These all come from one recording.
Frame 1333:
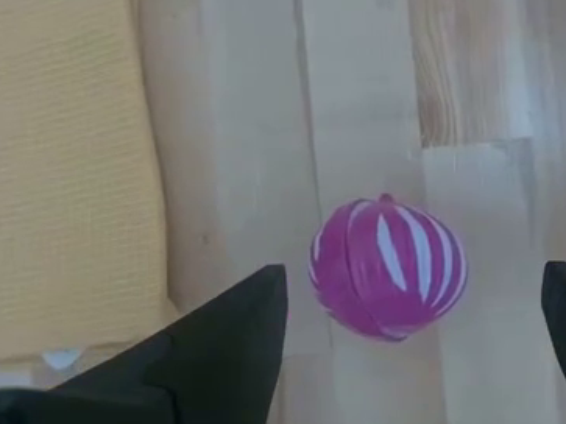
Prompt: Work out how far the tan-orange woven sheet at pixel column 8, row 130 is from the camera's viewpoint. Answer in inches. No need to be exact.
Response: 9

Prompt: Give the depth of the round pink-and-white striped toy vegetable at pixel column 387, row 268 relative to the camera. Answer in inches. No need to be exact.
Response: 6

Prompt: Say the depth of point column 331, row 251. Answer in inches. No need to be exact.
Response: 7

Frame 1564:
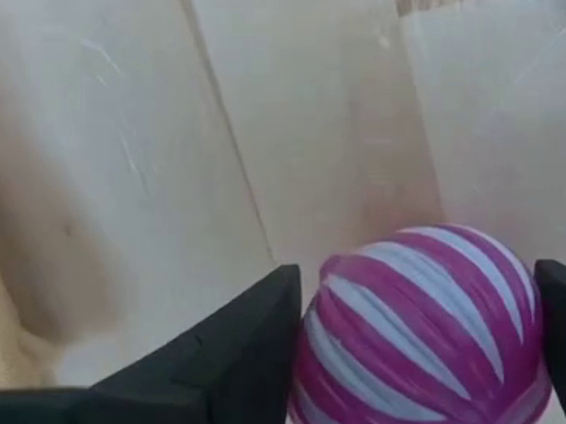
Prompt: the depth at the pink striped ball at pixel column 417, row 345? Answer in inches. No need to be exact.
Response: 3

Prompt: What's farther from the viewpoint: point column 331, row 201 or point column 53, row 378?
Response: point column 53, row 378

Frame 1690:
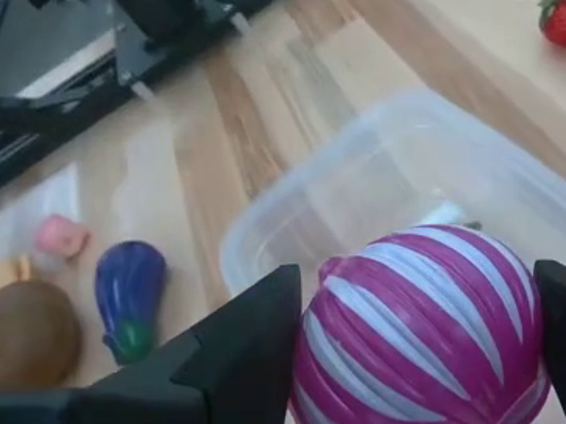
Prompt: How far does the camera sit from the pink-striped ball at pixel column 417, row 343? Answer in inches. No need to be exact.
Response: 3

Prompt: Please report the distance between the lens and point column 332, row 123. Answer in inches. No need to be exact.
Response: 13

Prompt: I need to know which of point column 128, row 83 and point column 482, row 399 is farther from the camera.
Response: point column 128, row 83

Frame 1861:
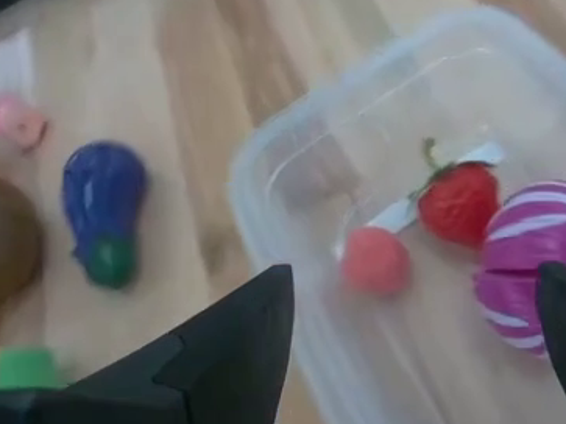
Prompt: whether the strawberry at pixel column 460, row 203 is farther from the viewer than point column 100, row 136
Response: no

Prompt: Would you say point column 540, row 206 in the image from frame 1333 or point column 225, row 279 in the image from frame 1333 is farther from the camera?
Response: point column 225, row 279 in the image from frame 1333

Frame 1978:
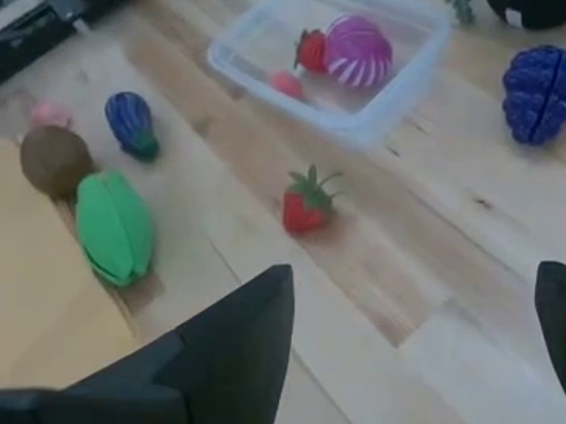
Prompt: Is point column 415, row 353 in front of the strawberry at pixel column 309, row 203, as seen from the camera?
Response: yes

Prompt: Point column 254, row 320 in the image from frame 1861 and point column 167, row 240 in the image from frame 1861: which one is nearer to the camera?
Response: point column 254, row 320 in the image from frame 1861

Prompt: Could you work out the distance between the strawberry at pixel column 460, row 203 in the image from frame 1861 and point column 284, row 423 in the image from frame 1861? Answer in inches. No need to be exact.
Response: 4

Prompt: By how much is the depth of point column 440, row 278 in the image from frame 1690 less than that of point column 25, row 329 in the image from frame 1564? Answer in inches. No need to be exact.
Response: 3

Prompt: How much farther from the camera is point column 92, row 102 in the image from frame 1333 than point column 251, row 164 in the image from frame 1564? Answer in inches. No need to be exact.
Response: 4

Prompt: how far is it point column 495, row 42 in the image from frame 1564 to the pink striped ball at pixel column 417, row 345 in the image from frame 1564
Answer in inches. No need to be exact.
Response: 3

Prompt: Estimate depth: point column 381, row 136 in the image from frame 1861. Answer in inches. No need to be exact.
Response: 9

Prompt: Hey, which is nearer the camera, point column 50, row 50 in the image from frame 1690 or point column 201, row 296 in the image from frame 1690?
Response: point column 201, row 296 in the image from frame 1690

